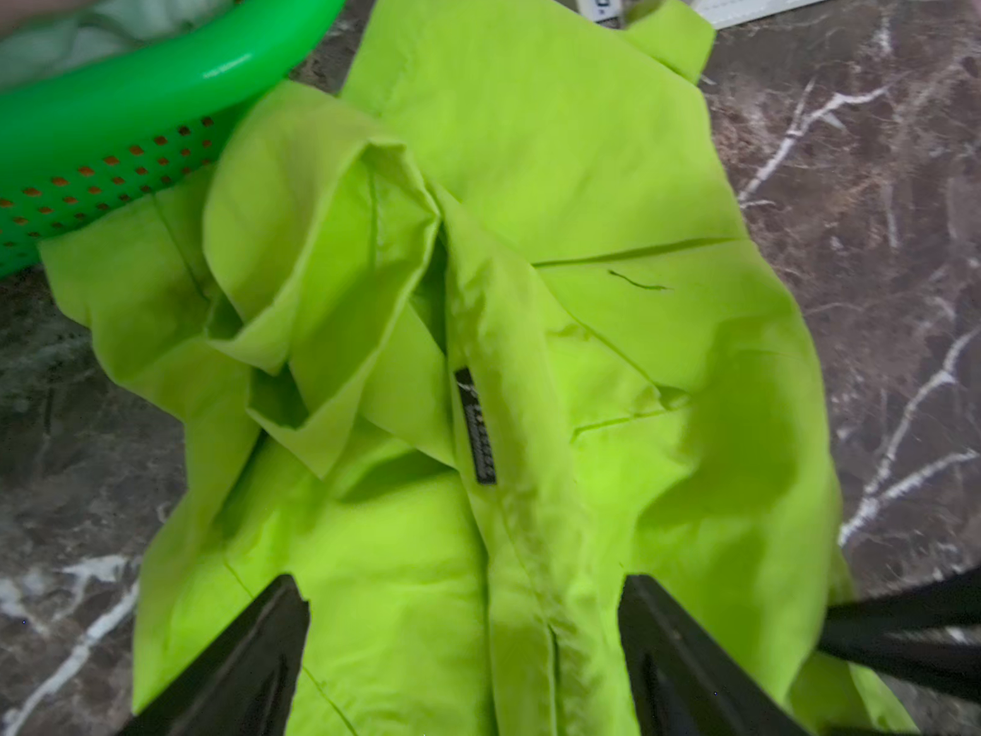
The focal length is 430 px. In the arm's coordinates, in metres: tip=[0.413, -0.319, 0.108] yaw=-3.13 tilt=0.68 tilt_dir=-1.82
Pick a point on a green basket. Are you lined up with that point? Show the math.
Green basket: pixel (36, 149)
Going straight down, the gripper lands at: (432, 534)
Error right in the picture ~ -0.094 m
Error up in the picture ~ 0.090 m
Picture right, in the arm's axes = (cos(yaw), sin(yaw)) = (cos(-3.13), sin(-3.13)) = (-1.000, -0.012)
Picture up, in the arm's axes = (-sin(yaw), cos(yaw)) = (0.012, -1.000)
Move = error right * picture right + error up * picture up = -0.094 * (-1.000, -0.012) + 0.090 * (0.012, -1.000) = (0.095, -0.089) m
New position = tip + move = (0.413, -0.319) + (0.095, -0.089) = (0.508, -0.408) m
Distance to move = sqrt(0.095**2 + (-0.089)**2) = 0.130 m
Lined up (within 0.02 m)? 0.130 >= 0.02, so no
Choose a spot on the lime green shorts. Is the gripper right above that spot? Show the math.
Lime green shorts: pixel (593, 175)
Going straight down, the gripper lands at: (432, 534)
Error right in the picture ~ 0.063 m
Error up in the picture ~ 0.132 m
Picture right, in the arm's axes = (cos(yaw), sin(yaw)) = (cos(-3.13), sin(-3.13)) = (-1.000, -0.012)
Picture up, in the arm's axes = (-sin(yaw), cos(yaw)) = (0.012, -1.000)
Move = error right * picture right + error up * picture up = 0.063 * (-1.000, -0.012) + 0.132 * (0.012, -1.000) = (-0.061, -0.133) m
New position = tip + move = (0.413, -0.319) + (-0.061, -0.133) = (0.352, -0.452) m
Distance to move = sqrt((-0.061)**2 + (-0.133)**2) = 0.146 m
Lined up (within 0.02 m)? 0.146 >= 0.02, so no
